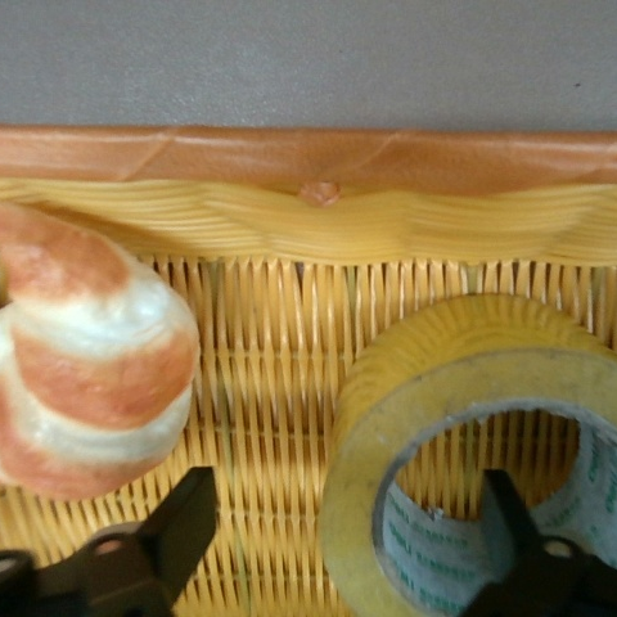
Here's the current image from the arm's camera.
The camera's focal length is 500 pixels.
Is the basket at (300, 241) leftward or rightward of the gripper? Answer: left
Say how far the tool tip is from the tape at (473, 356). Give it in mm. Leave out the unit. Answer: 72
